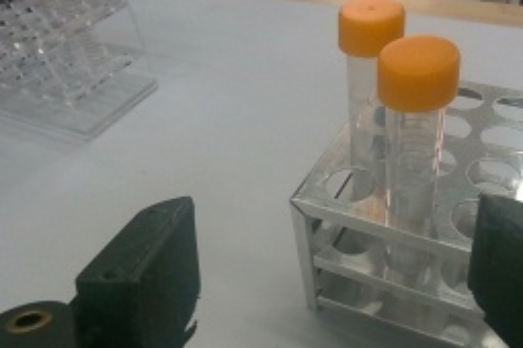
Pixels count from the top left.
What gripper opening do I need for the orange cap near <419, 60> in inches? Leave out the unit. 0.8
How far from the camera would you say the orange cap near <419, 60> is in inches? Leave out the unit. 4.4
